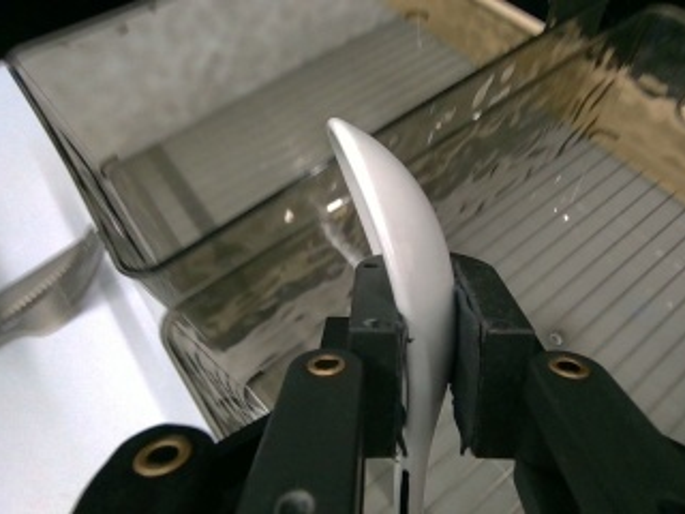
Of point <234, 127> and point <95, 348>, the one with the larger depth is point <234, 127>.
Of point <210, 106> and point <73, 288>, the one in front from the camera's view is point <73, 288>.
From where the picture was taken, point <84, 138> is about 27.4 centimeters away.
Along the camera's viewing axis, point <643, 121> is 24.2 centimeters out.
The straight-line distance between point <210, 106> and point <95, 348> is 16.4 centimeters.
